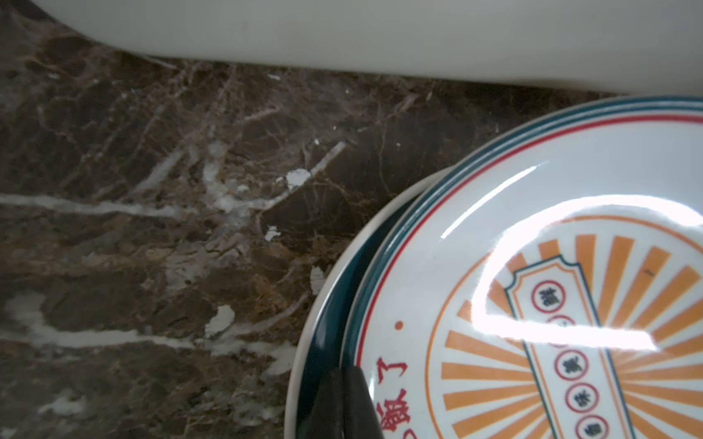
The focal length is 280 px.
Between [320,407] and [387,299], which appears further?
[387,299]

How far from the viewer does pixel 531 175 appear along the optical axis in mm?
100

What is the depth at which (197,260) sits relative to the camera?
0.329 feet

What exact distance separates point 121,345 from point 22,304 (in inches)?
1.27

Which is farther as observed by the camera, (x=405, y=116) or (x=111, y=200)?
(x=405, y=116)

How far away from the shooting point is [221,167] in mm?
104

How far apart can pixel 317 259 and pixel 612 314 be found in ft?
0.376

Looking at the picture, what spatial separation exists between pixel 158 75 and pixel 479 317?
0.147m

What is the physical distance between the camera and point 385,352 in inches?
4.01

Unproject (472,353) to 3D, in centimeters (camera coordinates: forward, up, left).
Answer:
(10.8, -4.8, -4.6)

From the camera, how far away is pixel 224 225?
0.339 ft

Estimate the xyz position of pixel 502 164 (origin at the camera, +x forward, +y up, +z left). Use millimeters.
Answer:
(96, 17, -50)

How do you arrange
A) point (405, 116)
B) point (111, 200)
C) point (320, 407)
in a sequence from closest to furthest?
point (320, 407), point (111, 200), point (405, 116)

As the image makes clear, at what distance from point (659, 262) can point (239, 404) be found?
16.5cm

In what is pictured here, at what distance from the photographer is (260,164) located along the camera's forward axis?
0.108m

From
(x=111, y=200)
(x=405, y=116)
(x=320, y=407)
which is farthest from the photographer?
(x=405, y=116)

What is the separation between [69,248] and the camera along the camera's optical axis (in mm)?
91

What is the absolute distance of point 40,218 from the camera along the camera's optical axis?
89 millimetres

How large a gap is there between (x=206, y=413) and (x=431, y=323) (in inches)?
3.48

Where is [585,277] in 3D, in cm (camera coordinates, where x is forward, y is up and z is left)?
(10.8, -2.1, -8.8)

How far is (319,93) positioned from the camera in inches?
4.54

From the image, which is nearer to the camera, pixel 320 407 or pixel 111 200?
pixel 320 407

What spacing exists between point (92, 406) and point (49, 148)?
8.4cm
